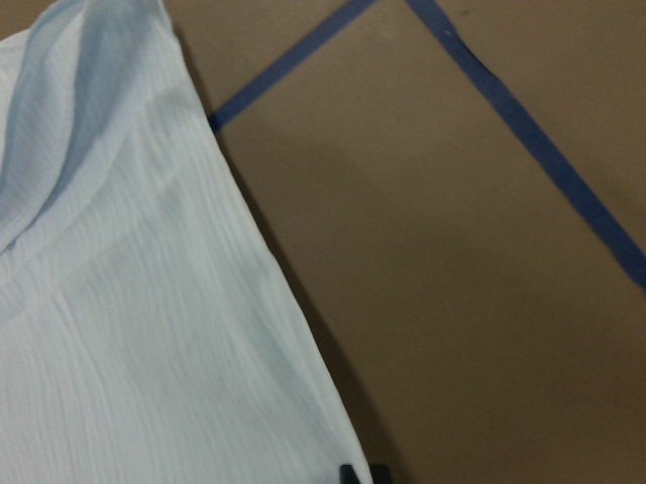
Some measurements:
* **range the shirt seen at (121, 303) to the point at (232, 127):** 109 mm.
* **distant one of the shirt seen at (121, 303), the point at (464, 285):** The shirt seen at (121, 303).
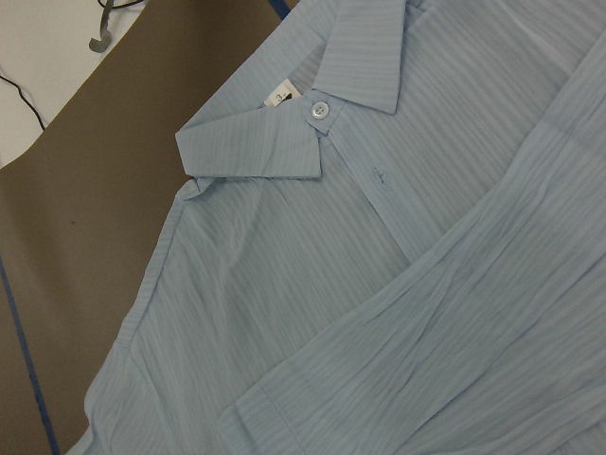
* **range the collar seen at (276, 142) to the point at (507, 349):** 203 mm.
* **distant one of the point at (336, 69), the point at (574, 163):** The point at (336, 69).
